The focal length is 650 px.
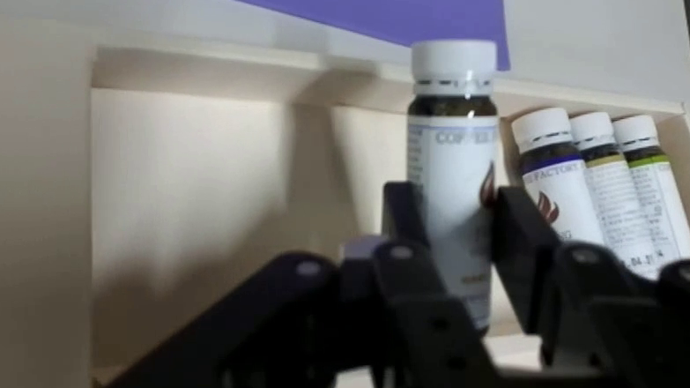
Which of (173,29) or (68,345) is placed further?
(173,29)

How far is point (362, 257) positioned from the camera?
14.3cm

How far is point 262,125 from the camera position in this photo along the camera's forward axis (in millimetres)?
213

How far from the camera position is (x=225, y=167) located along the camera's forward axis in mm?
204

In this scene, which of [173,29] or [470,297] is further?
[173,29]

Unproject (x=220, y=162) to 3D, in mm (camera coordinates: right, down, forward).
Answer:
(-39, -10, 203)

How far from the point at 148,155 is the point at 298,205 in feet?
0.16

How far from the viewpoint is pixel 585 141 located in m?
0.27

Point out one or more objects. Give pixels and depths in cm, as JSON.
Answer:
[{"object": "white cap", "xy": [454, 66], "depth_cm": 16.0}, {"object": "wooden box", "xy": [8, 215], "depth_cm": 14.8}]

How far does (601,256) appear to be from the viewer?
0.13 metres

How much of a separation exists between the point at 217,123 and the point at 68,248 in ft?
0.23

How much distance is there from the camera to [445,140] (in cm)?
16.1

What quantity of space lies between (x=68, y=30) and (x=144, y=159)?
44 millimetres

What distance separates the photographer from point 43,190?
0.499ft

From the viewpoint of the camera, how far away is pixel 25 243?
0.485 feet

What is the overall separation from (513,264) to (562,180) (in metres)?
0.10

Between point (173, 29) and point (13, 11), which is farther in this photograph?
point (173, 29)

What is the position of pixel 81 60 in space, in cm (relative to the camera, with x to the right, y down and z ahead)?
(-6.8, -3.4, 16.4)
